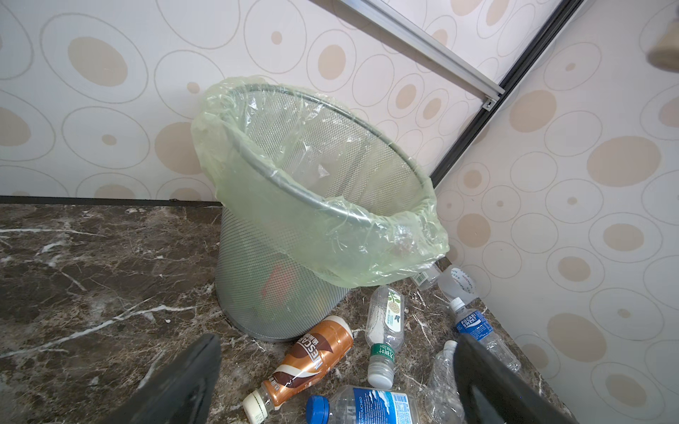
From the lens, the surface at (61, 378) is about 10.1 in away.
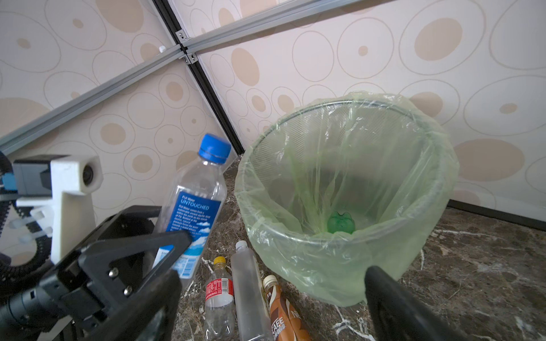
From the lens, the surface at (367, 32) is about 13.8 in away.
